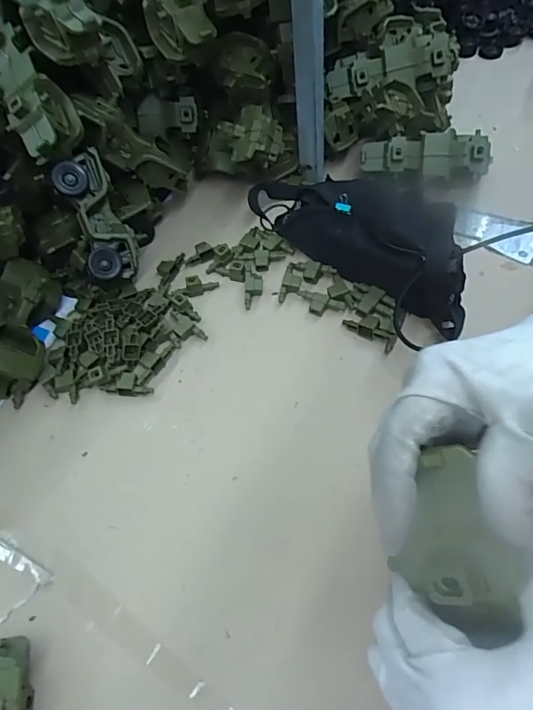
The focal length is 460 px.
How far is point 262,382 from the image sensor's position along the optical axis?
565 mm

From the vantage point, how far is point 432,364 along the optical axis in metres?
0.220

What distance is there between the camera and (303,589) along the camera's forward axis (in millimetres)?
459

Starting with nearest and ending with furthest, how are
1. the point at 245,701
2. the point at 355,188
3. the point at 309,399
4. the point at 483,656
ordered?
the point at 483,656
the point at 245,701
the point at 309,399
the point at 355,188

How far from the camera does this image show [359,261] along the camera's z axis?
0.598 metres

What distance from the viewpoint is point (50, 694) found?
424mm

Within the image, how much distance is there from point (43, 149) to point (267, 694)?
62.3 cm

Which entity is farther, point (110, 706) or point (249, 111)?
point (249, 111)

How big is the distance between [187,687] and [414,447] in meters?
0.360

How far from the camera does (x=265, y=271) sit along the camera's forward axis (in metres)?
0.666

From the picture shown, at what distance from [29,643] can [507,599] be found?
0.449m

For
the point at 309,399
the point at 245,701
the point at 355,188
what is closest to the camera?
the point at 245,701

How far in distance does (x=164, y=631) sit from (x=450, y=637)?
0.338 metres

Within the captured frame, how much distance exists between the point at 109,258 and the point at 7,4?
32.1cm

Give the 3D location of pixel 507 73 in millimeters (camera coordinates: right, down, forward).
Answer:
(457, -535, 877)

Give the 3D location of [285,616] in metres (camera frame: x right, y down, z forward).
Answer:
(0.019, 0.253, 0.446)

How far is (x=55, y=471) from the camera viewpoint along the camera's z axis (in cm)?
54.0

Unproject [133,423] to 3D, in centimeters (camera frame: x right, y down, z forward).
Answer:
(-16.2, 8.3, 56.2)

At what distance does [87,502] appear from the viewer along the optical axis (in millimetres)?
516

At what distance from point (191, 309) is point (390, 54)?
0.485 meters

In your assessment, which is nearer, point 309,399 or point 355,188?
point 309,399

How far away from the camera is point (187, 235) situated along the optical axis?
71.6 cm

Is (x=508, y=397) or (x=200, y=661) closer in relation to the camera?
(x=508, y=397)
